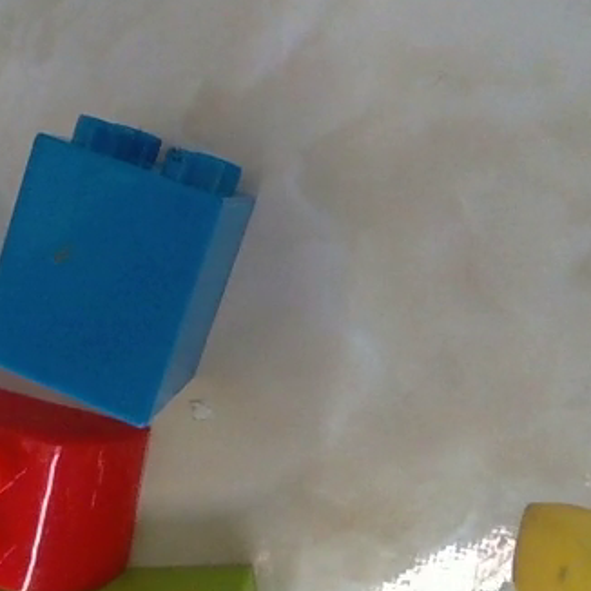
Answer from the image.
Question: What's the vertical direction in the image for the gripper to approach the blue block at <122, 243>?
Answer: up

Question: Would you say the blue block at <122, 243> sits to the right of the claw? Answer yes or no.
Answer: no

